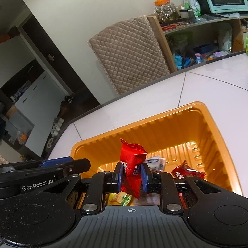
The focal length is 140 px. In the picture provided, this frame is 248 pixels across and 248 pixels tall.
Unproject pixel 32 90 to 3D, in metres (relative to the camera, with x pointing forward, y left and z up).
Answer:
(2.097, 1.624, 0.606)

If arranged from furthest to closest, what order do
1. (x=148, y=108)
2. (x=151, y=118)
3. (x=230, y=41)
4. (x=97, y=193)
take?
(x=230, y=41), (x=148, y=108), (x=151, y=118), (x=97, y=193)

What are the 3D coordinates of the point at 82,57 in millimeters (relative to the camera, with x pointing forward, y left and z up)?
(1135, 369, 588)

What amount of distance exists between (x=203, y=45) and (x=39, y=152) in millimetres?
2434

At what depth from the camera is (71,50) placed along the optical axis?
1073 millimetres

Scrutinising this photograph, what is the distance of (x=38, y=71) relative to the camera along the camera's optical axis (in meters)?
2.390

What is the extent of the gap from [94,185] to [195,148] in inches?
8.26

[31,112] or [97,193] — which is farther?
[31,112]

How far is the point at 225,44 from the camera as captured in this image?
0.757m

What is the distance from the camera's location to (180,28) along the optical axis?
0.635 m

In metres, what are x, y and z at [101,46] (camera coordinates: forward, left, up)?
(0.875, 0.160, 0.534)

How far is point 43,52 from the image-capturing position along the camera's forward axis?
2399 millimetres

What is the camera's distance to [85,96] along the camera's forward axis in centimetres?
269.6

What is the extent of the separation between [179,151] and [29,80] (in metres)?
2.847

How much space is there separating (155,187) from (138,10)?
47.15 inches

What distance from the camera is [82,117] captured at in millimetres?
518

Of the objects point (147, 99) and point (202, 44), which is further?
point (202, 44)

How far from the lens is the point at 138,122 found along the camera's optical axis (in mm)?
246

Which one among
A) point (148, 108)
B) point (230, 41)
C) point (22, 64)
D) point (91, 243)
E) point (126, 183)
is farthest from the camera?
point (22, 64)

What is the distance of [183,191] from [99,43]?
1007 mm

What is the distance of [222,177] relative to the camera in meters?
0.135

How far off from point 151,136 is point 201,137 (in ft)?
0.285

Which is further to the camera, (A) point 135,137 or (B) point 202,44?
(B) point 202,44
